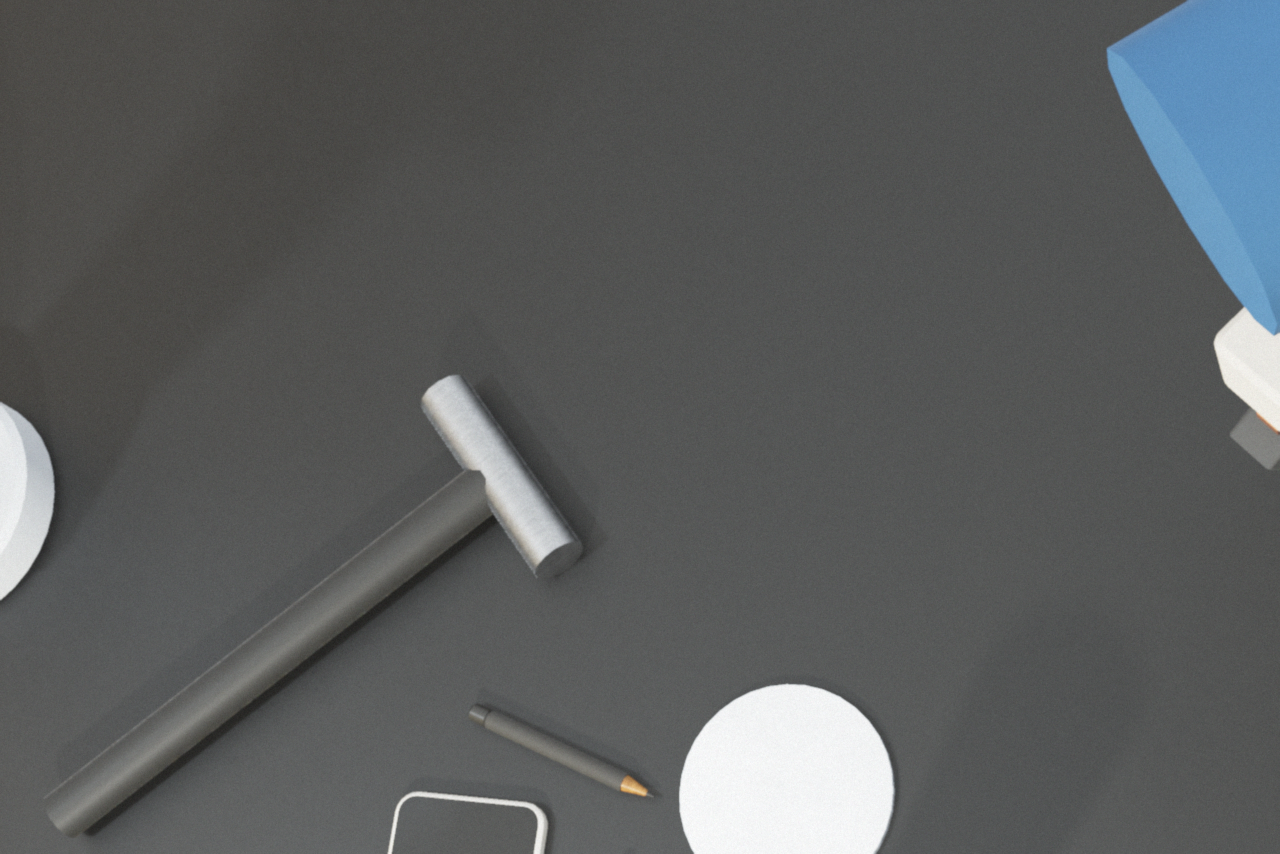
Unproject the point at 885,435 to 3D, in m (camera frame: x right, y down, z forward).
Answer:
(0.115, 0.004, 1.159)

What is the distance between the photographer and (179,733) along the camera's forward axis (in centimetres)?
119.9

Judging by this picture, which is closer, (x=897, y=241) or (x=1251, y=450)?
(x=1251, y=450)

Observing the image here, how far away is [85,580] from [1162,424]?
54.8 cm

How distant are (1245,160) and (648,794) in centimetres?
54.1

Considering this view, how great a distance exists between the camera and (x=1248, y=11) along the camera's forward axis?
2.269 ft

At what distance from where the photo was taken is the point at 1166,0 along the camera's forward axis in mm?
1185

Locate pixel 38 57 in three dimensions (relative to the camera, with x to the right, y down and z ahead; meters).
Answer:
(-0.337, -0.207, 1.388)

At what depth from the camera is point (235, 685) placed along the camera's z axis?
3.927 ft

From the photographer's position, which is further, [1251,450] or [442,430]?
[442,430]

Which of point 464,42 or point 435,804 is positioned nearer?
point 435,804

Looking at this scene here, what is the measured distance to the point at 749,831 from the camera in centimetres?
111.4

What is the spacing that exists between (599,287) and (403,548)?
0.163 m

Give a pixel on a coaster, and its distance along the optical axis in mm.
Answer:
(787, 777), 1117 mm

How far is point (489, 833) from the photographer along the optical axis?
114.8cm

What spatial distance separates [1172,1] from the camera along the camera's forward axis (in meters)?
1.184

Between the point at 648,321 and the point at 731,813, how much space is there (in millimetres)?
249

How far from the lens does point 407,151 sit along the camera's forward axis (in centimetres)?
129.2
